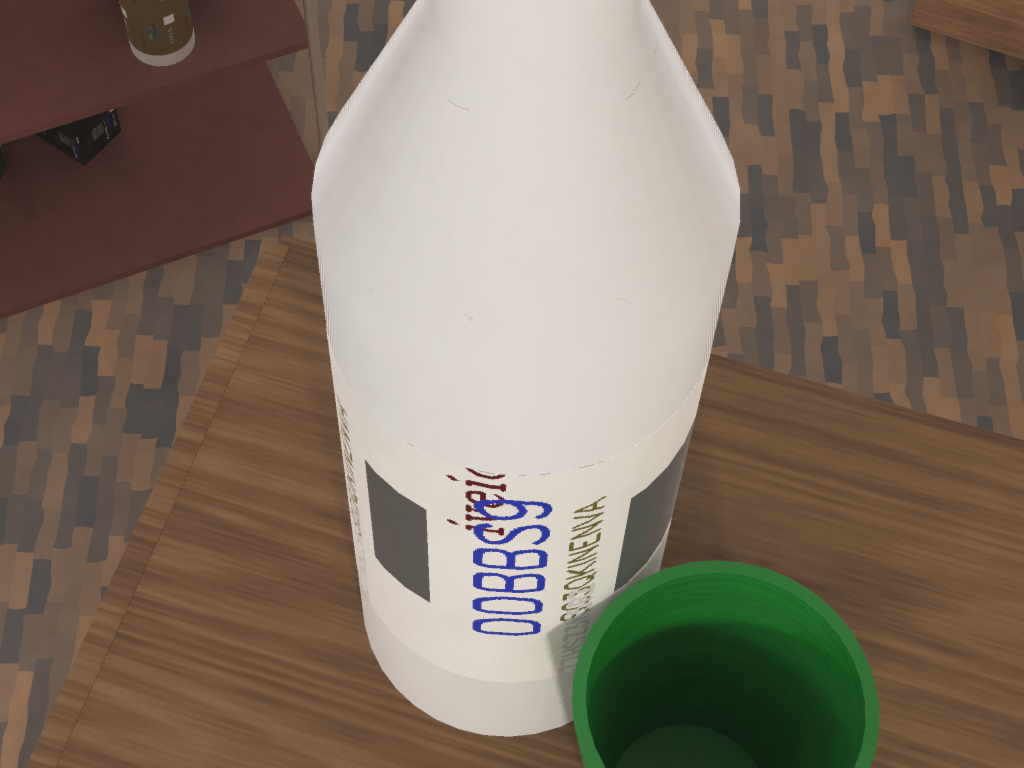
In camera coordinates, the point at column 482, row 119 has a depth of 27.4 centimetres.
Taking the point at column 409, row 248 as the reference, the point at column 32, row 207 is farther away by 159.2 centimetres.
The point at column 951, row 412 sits 180.2 centimetres from the camera.
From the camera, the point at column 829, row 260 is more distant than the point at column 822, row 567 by 139.8 centimetres.
